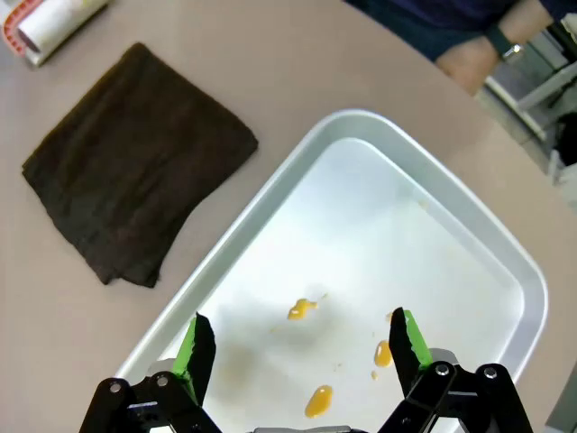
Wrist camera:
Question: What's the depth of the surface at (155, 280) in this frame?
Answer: About 23.4 cm

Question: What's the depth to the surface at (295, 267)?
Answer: About 25.0 cm

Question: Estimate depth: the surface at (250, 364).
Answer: About 23.3 cm

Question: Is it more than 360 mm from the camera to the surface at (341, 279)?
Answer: No

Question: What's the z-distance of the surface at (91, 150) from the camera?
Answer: About 23.9 cm

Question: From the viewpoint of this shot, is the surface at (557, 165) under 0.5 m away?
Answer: No

